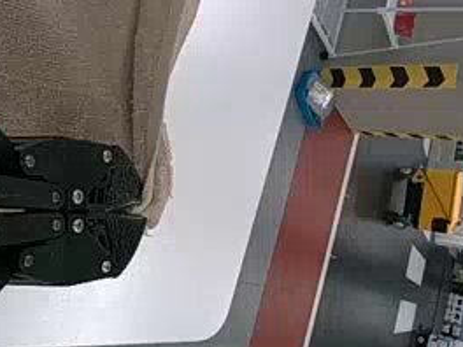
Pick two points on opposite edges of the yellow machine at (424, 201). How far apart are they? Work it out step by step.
Real size ≈ 68.2 cm
Opposite edges: (422, 228), (428, 169)
Apparent size = √((428 - 422)² + (228 - 169)²) = 59 px
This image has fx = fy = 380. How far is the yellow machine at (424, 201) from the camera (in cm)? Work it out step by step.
Distance = focal length × real size / apparent size = 380 × 68.2 / 59 = 439.3 cm
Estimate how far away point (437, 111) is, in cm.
234.7
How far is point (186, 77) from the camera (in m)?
0.363
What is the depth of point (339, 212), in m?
3.159
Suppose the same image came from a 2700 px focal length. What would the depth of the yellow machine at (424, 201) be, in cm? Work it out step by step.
Distance = focal length × real size / apparent size = 2700 × 68.2 / 59 = 3121.0 cm
